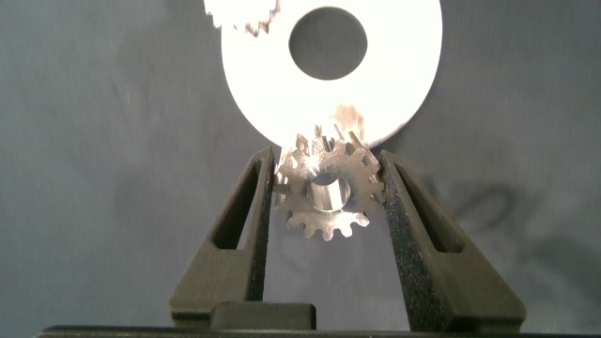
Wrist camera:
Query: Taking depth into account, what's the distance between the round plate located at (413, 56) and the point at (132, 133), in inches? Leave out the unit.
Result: 8.0
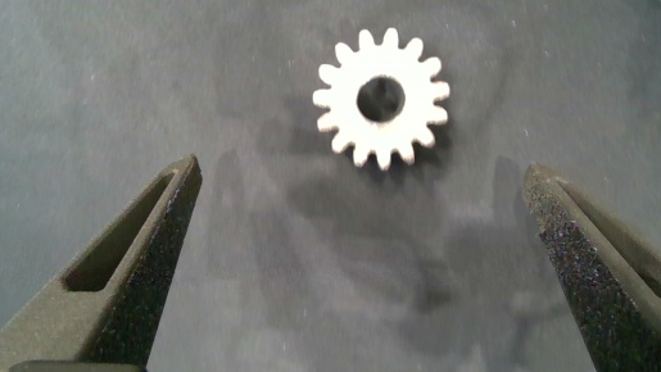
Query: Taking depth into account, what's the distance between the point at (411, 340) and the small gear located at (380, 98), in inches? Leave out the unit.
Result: 3.9
